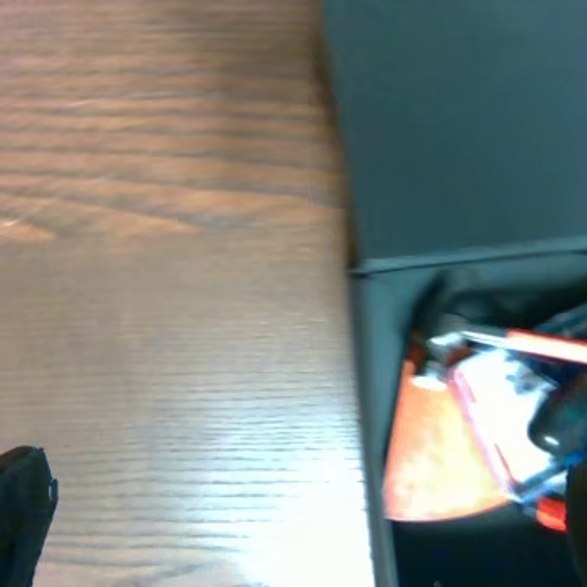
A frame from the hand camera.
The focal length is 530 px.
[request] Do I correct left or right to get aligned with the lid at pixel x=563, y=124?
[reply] I'd say right.
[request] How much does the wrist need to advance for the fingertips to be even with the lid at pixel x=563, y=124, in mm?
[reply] Something like 164 millimetres.
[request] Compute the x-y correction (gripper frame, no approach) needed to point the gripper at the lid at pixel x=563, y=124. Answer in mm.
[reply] You'd move 108 millimetres to the right and 38 millimetres up.
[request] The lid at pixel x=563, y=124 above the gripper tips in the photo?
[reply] Yes.
